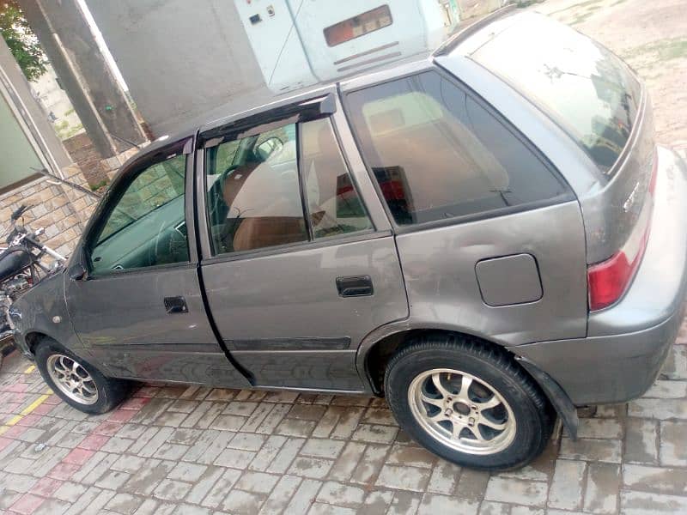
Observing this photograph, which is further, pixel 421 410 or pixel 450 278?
pixel 421 410

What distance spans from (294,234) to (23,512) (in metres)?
2.51

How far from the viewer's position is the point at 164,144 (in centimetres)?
289

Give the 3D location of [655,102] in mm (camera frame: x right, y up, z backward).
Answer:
(3251, 1614, -5605)

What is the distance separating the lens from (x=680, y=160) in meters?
2.78

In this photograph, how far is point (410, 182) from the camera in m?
2.16

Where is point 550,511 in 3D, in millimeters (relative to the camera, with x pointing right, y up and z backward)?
(833, -1027, -2170)

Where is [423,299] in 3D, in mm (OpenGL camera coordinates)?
(327, -170, -2193)

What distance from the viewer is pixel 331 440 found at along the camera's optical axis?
9.77ft

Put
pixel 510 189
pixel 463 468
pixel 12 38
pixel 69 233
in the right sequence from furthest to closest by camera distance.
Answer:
pixel 12 38, pixel 69 233, pixel 463 468, pixel 510 189

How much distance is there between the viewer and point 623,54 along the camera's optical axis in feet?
24.8

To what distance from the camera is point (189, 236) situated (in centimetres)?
280

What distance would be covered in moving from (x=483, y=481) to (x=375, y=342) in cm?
79

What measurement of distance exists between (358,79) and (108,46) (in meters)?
6.92

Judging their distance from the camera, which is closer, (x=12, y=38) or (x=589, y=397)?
(x=589, y=397)

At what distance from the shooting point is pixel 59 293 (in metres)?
3.52

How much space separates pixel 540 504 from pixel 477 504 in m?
0.26

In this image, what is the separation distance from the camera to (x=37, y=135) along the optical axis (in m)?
7.24

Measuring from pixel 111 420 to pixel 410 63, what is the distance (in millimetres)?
3352

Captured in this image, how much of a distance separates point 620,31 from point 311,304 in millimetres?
8754

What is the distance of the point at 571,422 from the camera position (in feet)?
7.04

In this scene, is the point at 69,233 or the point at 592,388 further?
the point at 69,233

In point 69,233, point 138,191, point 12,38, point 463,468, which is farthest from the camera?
point 12,38
